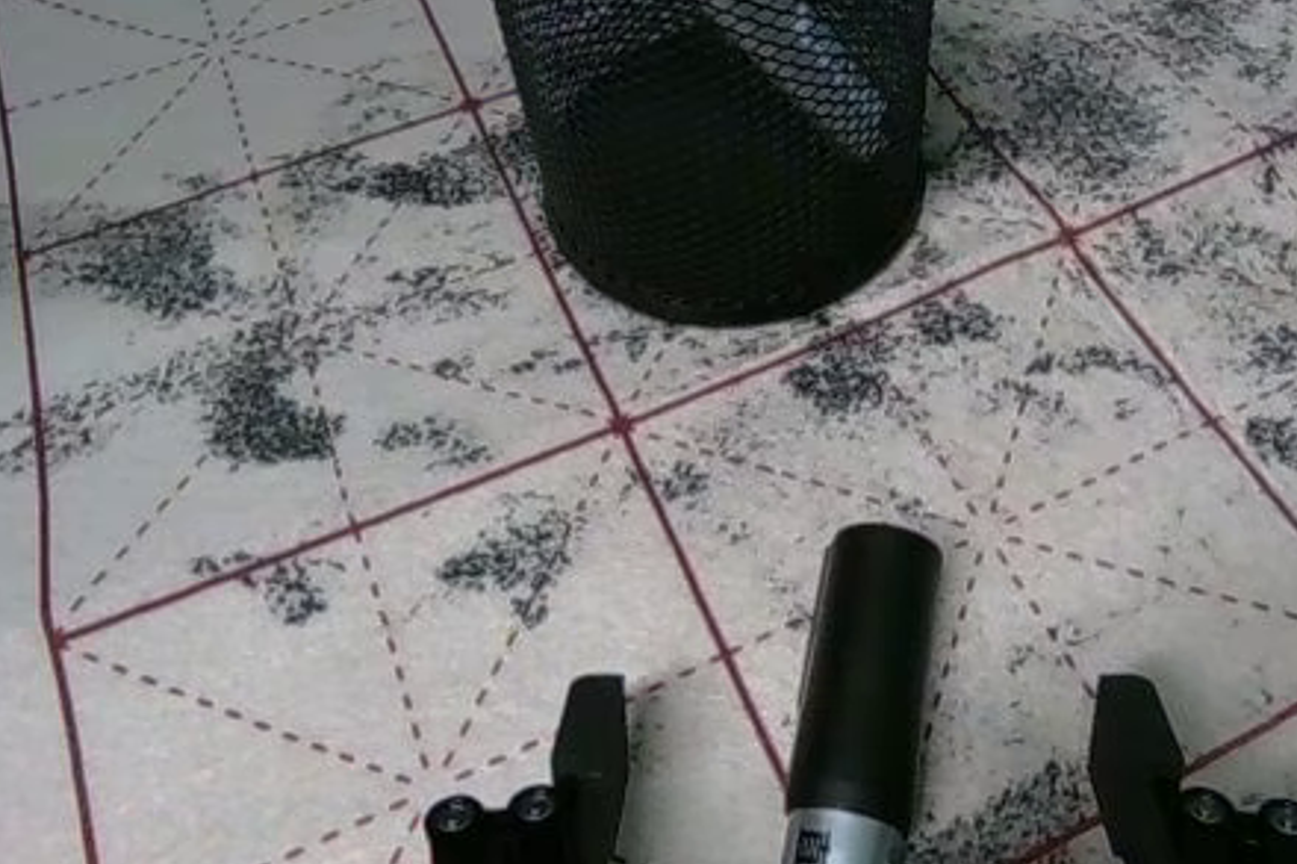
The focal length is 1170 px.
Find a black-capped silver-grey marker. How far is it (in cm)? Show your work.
Location: (868, 647)
Endpoints: (796, 731), (917, 744)
Span in the image = √((917 - 796)² + (744 - 731)²) = 122 px
Actual span ≈ 1.8 cm
Distance from the camera = focal length × actual span / span in the image = 1170 × 1.8 / 122 = 17.3 cm
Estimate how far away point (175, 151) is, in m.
0.272
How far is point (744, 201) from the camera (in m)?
0.214
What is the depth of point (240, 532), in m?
0.213
